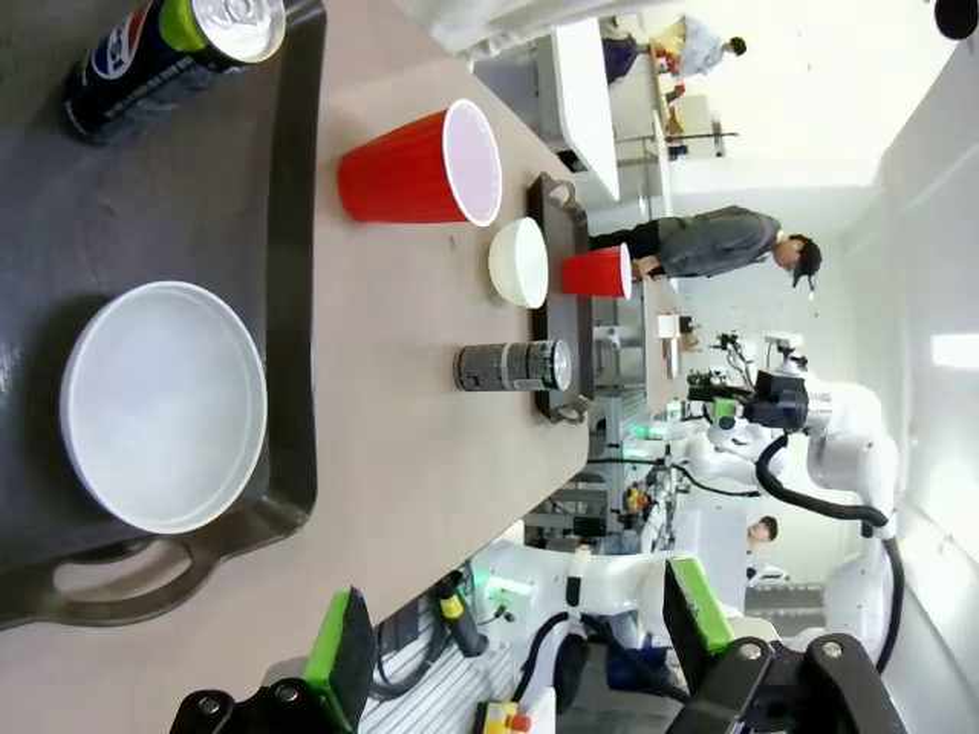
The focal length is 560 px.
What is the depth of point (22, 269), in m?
0.18
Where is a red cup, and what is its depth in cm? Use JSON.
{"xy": [430, 172], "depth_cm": 36.0}
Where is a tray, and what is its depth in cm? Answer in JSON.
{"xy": [202, 202], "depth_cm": 28.6}
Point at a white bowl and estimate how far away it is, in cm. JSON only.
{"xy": [164, 404], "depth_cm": 26.1}
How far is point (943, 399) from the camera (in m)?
2.42
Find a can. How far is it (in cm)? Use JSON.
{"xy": [517, 366], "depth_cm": 55.1}
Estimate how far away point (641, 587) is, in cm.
87.2
